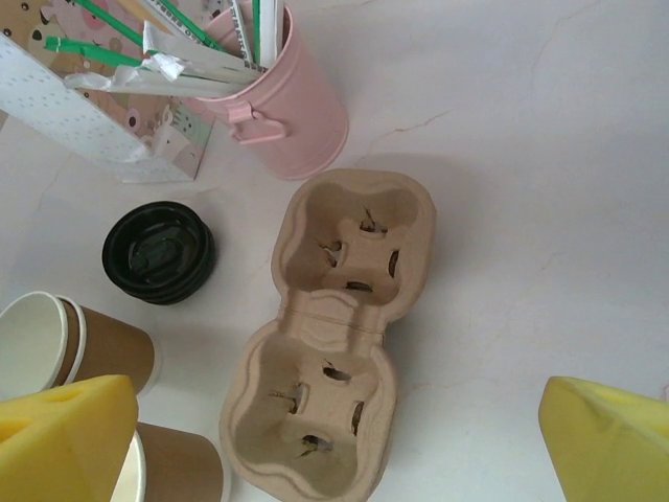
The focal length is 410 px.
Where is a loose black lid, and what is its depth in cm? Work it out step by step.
Pixel: (159, 252)
Edges: (123, 290), (198, 215)
Apparent size = √((198 - 123)² + (290 - 215)²) = 106 px
True size ≈ 8.9 cm
Distance from the camera = focal length · true size / apparent size = 410 · 8.9 / 106 = 34.4 cm
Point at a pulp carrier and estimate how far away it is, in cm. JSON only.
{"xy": [335, 345], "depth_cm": 25.2}
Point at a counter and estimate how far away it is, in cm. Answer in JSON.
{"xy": [543, 156], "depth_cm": 30.0}
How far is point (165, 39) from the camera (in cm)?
20.0
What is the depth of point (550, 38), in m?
0.330
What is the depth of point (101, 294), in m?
0.428
